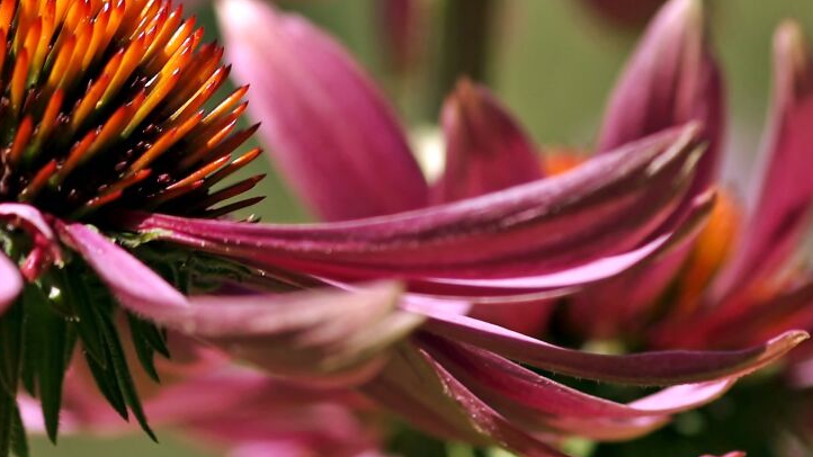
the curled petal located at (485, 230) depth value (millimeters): 196
